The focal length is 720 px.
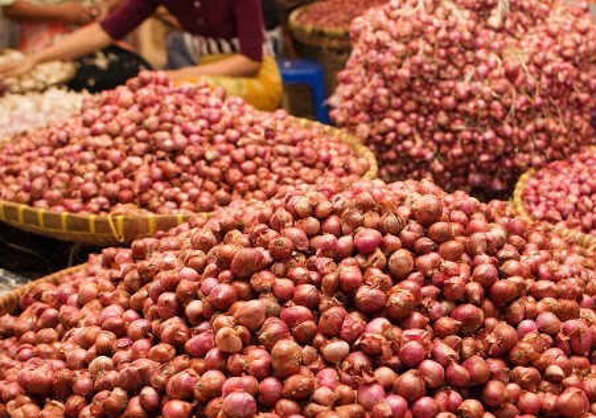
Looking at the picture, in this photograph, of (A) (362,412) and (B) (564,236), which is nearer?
(A) (362,412)

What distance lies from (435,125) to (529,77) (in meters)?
0.37

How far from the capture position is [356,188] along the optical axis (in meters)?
1.48

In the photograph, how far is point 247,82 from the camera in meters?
3.68

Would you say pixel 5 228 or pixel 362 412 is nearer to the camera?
pixel 362 412

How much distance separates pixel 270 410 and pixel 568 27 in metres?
2.14

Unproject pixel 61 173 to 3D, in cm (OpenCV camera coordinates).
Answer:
(-73, -11, 231)

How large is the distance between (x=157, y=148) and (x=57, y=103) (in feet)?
4.46

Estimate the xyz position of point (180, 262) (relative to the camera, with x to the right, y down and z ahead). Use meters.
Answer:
(-0.23, 0.11, 1.46)

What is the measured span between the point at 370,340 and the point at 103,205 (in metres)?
1.26

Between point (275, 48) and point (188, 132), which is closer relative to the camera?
point (188, 132)

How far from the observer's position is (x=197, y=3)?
3.79 m

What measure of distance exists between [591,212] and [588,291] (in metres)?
0.84

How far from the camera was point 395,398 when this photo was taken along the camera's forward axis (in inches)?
44.2

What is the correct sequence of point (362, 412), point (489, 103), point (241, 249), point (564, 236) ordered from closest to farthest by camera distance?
point (362, 412) → point (241, 249) → point (564, 236) → point (489, 103)

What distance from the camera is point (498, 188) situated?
8.83ft

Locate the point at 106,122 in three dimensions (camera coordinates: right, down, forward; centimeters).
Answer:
(-63, -29, 246)

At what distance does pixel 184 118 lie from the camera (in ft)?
7.88

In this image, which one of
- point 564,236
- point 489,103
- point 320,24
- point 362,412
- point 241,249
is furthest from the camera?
point 320,24

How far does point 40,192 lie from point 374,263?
53.4 inches

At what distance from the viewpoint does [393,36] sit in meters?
2.65

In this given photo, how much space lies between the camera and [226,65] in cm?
367

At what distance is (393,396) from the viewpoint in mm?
1131
